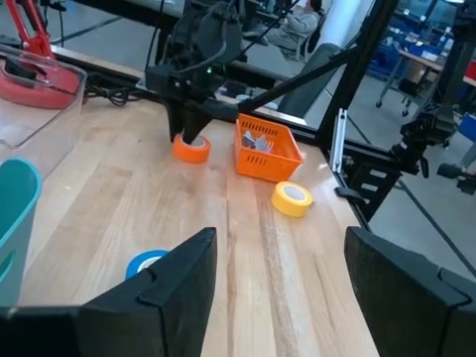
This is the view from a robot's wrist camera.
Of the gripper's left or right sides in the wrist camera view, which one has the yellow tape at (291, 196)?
right

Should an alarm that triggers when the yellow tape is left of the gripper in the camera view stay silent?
yes

